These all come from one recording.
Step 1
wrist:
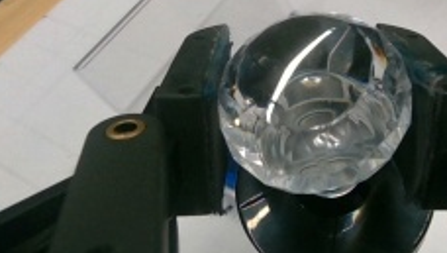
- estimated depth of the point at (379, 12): 302 mm
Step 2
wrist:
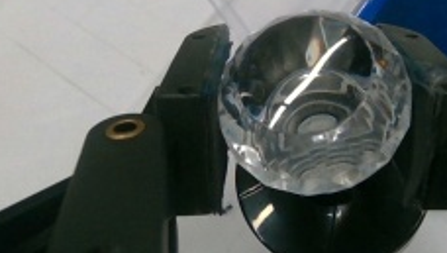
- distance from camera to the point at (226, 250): 196 mm
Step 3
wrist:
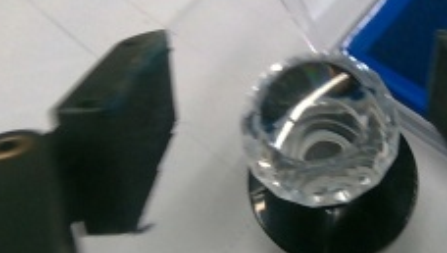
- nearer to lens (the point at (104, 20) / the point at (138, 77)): The point at (138, 77)
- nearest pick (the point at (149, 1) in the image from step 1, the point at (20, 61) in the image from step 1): The point at (149, 1) in the image from step 1
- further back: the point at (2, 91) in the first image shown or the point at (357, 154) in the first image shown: The point at (2, 91) in the first image shown
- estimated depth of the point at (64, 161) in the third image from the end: 306 mm
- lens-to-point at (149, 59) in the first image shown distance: 243 mm
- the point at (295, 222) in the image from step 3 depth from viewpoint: 132 mm
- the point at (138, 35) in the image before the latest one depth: 255 mm
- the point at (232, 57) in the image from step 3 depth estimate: 181 mm
